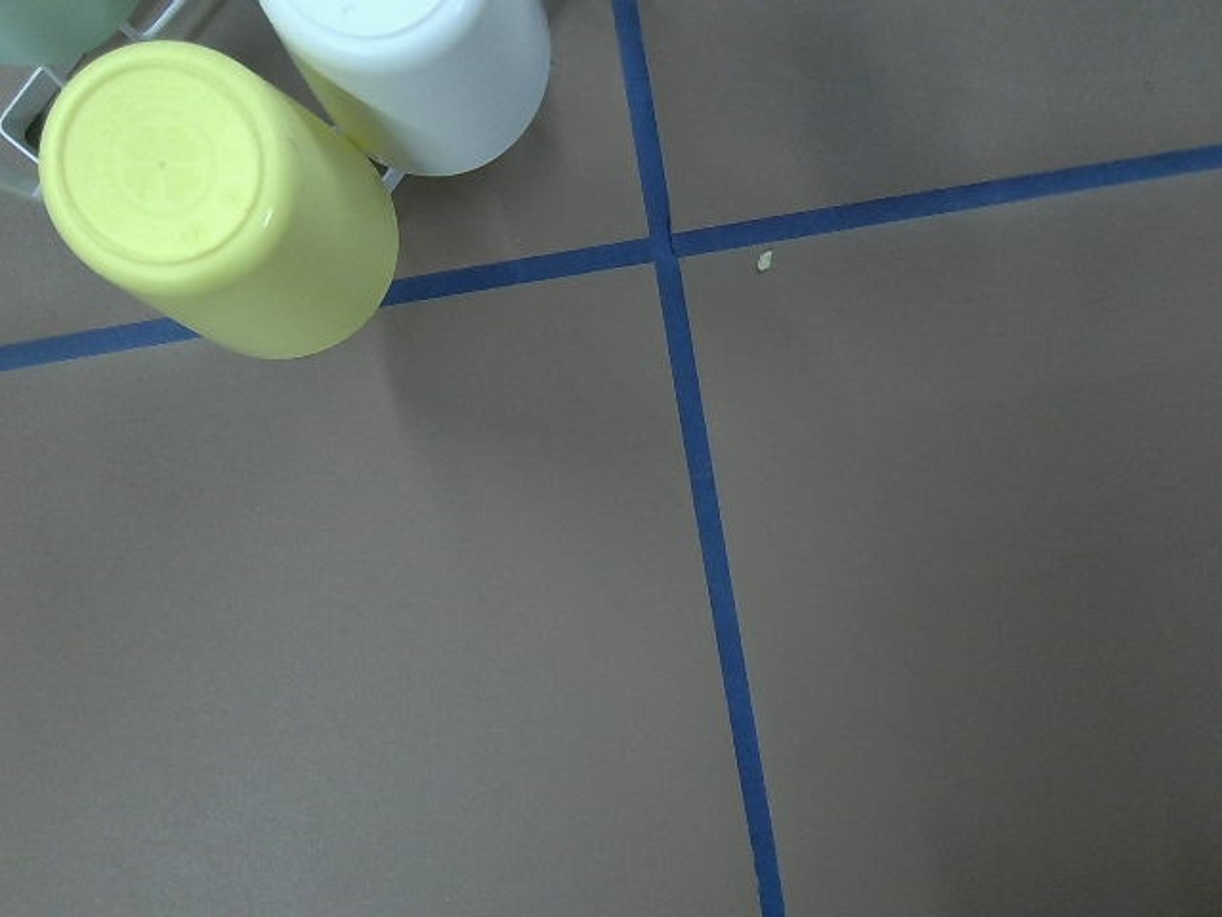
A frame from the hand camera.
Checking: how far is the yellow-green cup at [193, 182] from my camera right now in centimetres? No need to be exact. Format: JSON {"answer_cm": 20}
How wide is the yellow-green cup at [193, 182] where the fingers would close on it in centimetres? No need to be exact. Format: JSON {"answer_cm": 6}
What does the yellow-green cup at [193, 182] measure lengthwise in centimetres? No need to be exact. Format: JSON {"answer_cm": 10}
